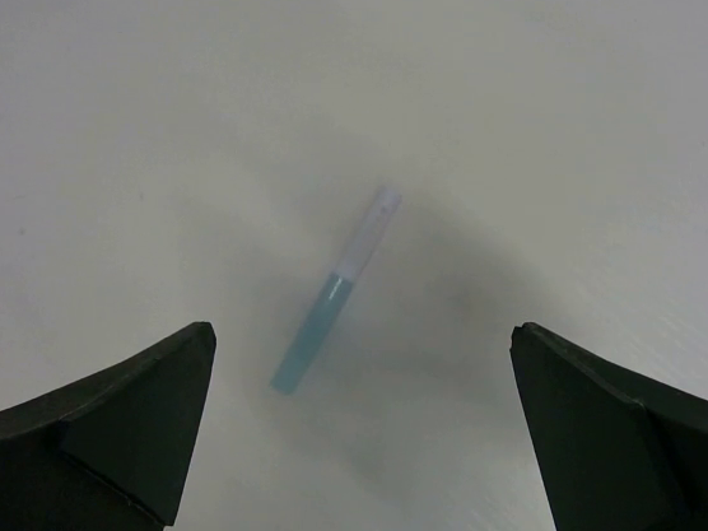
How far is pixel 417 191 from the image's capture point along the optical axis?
0.892ft

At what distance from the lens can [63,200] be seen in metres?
0.336

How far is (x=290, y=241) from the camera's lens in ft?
0.941

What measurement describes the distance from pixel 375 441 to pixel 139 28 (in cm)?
31.0

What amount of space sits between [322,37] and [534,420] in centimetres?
25.9

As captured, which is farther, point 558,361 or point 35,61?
point 35,61

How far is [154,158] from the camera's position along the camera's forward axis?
0.322 metres

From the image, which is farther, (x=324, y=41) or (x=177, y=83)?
(x=177, y=83)

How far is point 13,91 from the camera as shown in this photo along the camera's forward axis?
1.199 ft

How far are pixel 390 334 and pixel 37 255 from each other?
242 mm

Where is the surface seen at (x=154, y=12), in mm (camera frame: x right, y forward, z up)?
(-136, 343, 173)

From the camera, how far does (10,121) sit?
36.1cm

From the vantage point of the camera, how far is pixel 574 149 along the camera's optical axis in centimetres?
25.3

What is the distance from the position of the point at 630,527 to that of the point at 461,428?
0.167 meters

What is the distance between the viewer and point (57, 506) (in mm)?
77

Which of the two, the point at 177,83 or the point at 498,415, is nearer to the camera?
the point at 498,415

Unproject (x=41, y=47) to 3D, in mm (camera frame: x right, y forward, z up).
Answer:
(-226, 365, 158)
